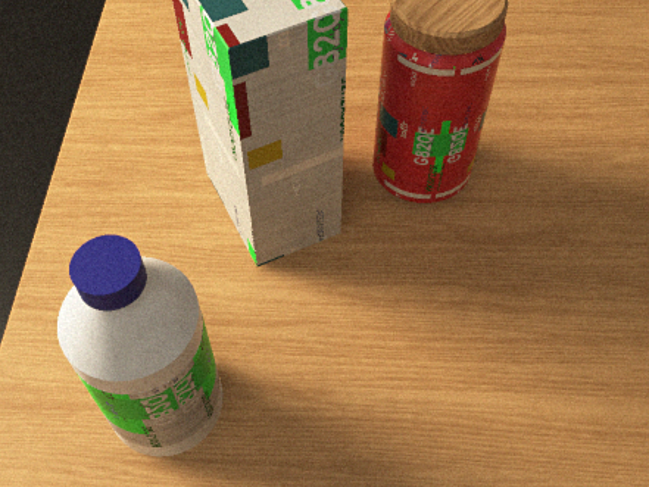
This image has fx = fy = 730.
Prompt: Range to the box at (264,81)? Round it. Tell me briefly.
Response: Estimated at 35 centimeters.

Prompt: Now find how far the bottle at (140,346) is from the jar at (436,80). Round it. Answer in a sentence.
Response: The distance is about 21 centimeters.

Prompt: For this image, determine the depth of the jar at (436,80). Round it. Answer in a sentence.
Response: I'd say 40 centimeters.

Prompt: What distance is the spot at pixel (178,21) from the camera at? Round it. Tell me briefly.
Response: 40 centimeters or so.

Prompt: Give the depth of the bottle at (140,346) relative to the camera. Round it. Answer in a sentence.
Response: The depth is 31 centimeters.

Prompt: What distance separates the spot at pixel (96,330) from the camera? Round it. Tell me briefly.
Response: 31 centimeters.

Prompt: Please give distance of the box at (264,81) from the spot at pixel (178,21). Round it. Tell me briefly.
Response: Roughly 9 centimeters.

